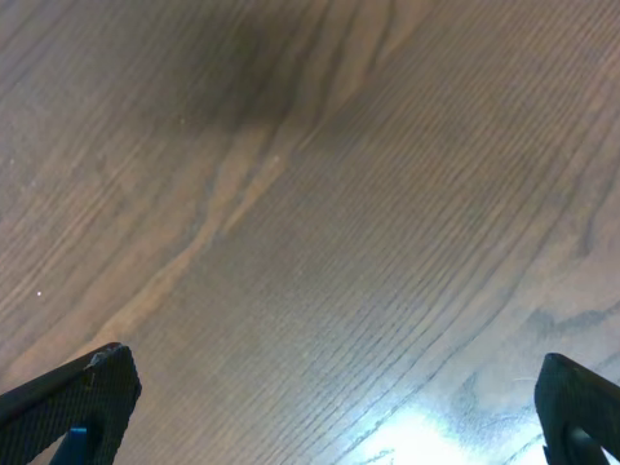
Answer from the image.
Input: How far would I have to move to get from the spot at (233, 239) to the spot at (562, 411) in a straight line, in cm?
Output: The actual distance between the spot at (233, 239) and the spot at (562, 411) is close to 23.1 cm.
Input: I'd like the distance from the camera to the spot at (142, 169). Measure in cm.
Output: In this image, the depth of the spot at (142, 169) is roughly 29.7 cm.
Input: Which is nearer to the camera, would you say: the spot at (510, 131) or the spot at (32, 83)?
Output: In the depth comparison of the spot at (510, 131) and the spot at (32, 83), the closer one is the spot at (510, 131).
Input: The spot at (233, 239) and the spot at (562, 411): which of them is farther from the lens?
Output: Comparing how far the spot at (233, 239) and the spot at (562, 411) are from the camera, the farther is the spot at (233, 239).
